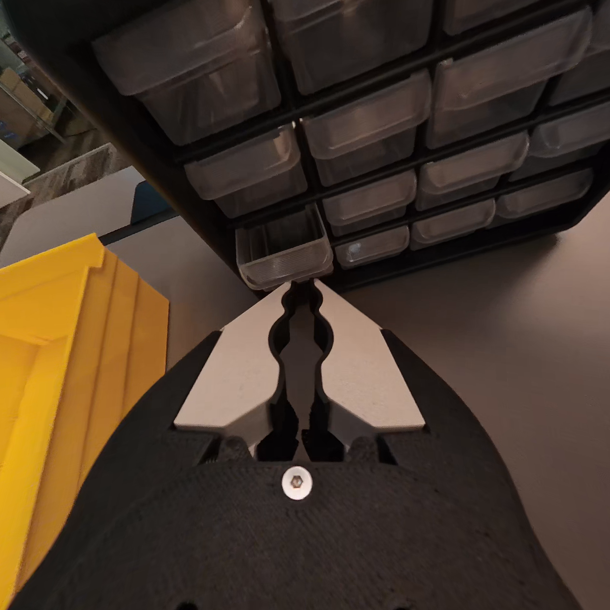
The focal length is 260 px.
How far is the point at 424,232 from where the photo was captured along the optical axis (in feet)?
0.613

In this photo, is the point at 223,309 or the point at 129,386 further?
the point at 223,309

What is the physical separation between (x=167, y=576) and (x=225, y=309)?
244 mm

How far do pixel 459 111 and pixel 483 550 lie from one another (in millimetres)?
159

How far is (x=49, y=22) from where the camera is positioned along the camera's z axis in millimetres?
70

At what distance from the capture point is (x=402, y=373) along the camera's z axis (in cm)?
7.8

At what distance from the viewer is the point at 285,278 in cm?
15.0

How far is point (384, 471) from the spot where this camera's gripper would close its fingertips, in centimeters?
11.3

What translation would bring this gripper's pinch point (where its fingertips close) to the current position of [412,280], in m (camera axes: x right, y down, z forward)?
(0.098, -0.008, 0.079)

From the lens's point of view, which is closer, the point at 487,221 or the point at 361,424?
the point at 361,424

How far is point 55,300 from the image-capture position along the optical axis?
261mm

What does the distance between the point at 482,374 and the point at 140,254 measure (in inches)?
15.95

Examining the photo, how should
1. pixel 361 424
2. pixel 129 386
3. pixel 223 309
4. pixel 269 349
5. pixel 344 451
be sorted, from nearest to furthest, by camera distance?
pixel 361 424 → pixel 269 349 → pixel 344 451 → pixel 129 386 → pixel 223 309

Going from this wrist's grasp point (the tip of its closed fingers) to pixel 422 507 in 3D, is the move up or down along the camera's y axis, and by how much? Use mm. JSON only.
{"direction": "down", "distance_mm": 51}

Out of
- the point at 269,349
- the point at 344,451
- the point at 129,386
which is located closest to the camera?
the point at 269,349

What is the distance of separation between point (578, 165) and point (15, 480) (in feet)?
1.753

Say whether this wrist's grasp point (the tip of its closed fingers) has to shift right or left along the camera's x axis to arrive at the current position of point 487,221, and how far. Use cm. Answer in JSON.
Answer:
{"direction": "right", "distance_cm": 13.1}

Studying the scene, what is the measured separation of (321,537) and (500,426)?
187 millimetres

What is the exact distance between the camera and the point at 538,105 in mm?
127

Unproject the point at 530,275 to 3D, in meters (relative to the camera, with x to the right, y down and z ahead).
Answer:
(0.183, -0.024, 0.208)

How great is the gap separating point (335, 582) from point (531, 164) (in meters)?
0.222

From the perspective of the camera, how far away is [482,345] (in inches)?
7.69

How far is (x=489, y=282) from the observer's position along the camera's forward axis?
0.701 ft

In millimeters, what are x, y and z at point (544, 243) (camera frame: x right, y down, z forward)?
(202, -51, 215)

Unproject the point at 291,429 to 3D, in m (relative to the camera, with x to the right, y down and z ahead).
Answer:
(-0.010, 0.099, 0.204)

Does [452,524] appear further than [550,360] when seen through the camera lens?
No

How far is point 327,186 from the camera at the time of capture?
5.70 inches
